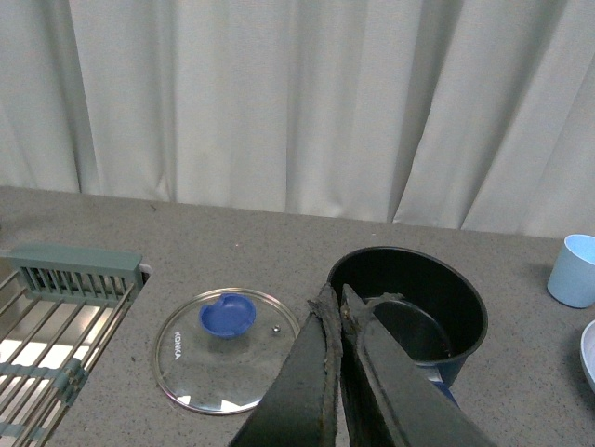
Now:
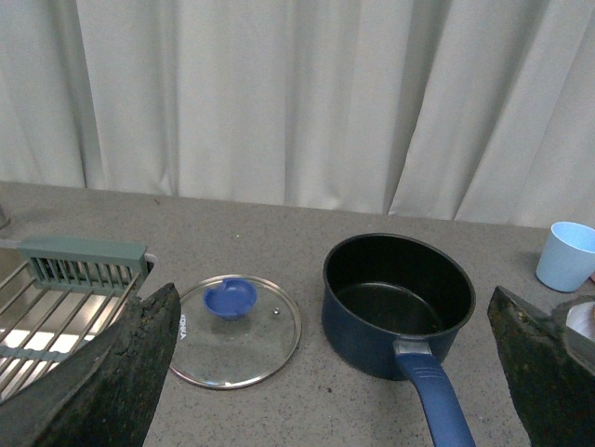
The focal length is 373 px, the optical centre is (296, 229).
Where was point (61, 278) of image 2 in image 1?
[53, 288]
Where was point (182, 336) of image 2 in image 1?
[177, 356]
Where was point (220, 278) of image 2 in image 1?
[218, 292]
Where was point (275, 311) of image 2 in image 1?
[275, 328]
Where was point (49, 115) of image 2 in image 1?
[42, 117]
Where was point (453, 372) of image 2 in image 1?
[462, 396]
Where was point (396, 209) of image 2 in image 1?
[401, 217]
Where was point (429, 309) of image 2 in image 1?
[437, 326]
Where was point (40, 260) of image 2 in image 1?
[30, 270]
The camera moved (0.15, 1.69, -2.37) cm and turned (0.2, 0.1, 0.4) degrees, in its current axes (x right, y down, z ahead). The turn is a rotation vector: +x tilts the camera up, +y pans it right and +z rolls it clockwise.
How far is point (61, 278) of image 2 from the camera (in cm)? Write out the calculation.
In image 1: (53, 288)
Lens distortion: small
Corrected for the turn = (53, 288) rotated by (-0.2, -0.1, -0.4) degrees = (52, 291)
Disparity in y = 291 - 278 = 13 px
Pixels from centre = 291 - 229 = 62 px
Depth = (focal length × move down - pixels from centre × move ahead) / disparity = (373 × 1.69 - 62 × (-2.37)) / 13 = (630.37 - (-146.94)) / 13 = 777.31 / 13 = 59.8 cm
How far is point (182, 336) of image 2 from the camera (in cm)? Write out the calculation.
In image 1: (177, 356)
Lens distortion: small
Corrected for the turn = (177, 356) rotated by (-0.2, -0.1, -0.4) degrees = (177, 358)
Disparity in y = 358 - 336 = 22 px
Pixels from centre = 358 - 229 = 129 px
Depth = (focal length × move down - pixels from centre × move ahead) / disparity = (373 × 1.69 - 129 × (-2.37)) / 22 = (630.37 - (-305.73)) / 22 = 936.1 / 22 = 42.6 cm
